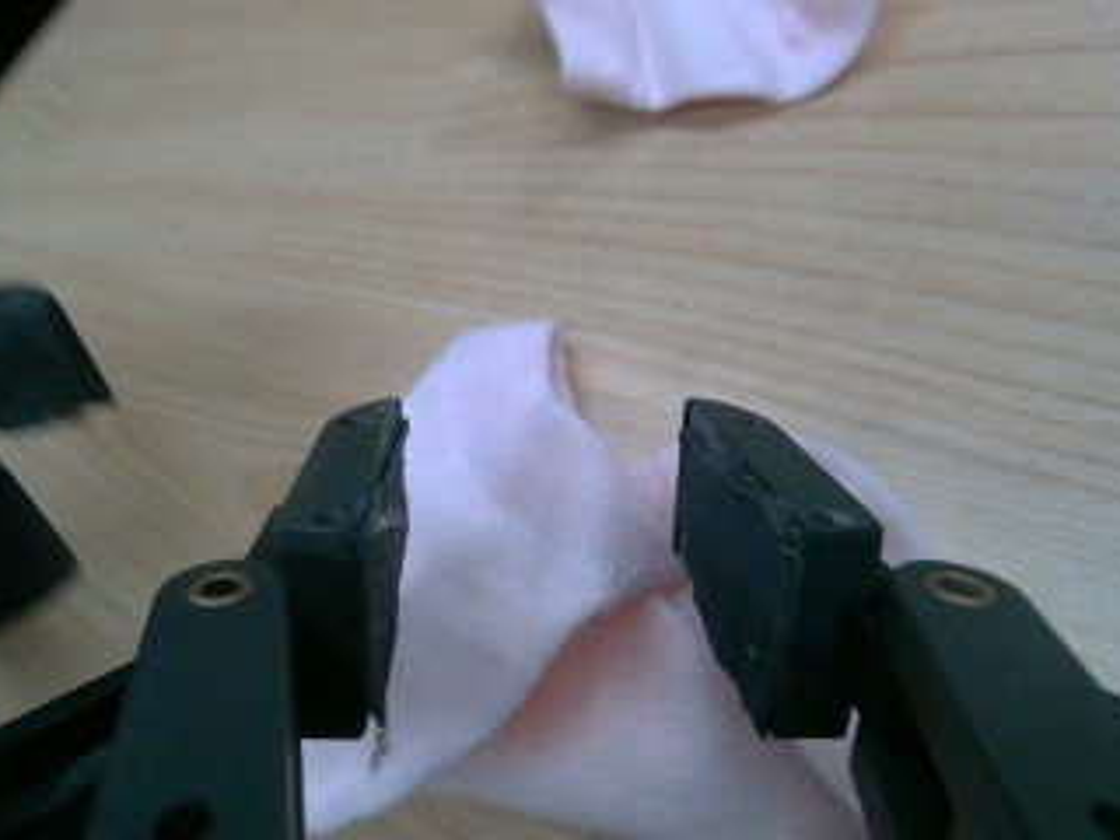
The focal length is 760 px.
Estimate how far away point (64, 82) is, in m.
0.36
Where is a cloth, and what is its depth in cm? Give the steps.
Position in the image: (656, 54)
Endpoints: (561, 56), (855, 56)
Size in the image = 855 - 561 = 294 px
True size ≈ 6.0 cm
Distance from the camera = focal length × true size / size in the image = 760 × 6.0 / 294 = 15.5 cm
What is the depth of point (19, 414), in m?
0.13
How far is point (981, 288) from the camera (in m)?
0.12
